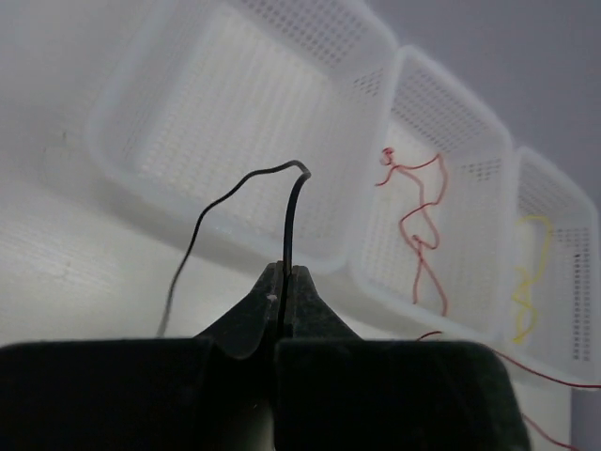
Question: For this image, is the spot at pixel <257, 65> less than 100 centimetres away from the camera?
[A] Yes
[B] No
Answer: A

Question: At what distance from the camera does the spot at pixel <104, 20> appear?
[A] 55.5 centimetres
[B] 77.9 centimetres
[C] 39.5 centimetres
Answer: C

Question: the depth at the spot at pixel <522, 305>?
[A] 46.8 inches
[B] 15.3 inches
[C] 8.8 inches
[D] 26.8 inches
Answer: D

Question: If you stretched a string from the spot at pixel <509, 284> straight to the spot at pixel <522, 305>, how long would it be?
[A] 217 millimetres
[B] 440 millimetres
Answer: A

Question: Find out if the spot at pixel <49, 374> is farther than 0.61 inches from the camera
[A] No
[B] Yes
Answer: B

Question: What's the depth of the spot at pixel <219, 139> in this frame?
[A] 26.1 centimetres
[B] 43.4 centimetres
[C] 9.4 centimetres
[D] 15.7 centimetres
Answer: B

